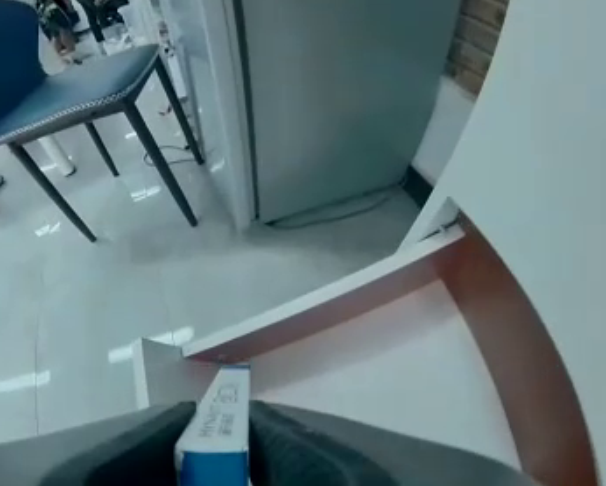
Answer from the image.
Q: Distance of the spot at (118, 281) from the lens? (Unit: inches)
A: In camera coordinates, the spot at (118, 281) has a depth of 23.4 inches.
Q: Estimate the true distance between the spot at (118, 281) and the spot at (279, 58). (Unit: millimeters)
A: Going straight from the spot at (118, 281) to the spot at (279, 58) covers 648 millimeters.
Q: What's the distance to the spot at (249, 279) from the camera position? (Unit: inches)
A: The estimated depth of the spot at (249, 279) from the camera is 25.4 inches.
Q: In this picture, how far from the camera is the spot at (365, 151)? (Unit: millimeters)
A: The spot at (365, 151) has a depth from the camera of 688 millimeters.
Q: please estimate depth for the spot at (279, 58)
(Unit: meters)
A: The spot at (279, 58) appears at a camera distance of 0.408 meters.
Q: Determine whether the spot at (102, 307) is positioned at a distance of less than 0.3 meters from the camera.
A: No
